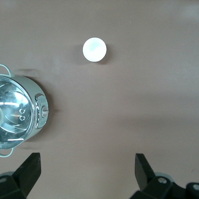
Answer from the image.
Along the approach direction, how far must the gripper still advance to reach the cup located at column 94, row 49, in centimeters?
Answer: 39.7
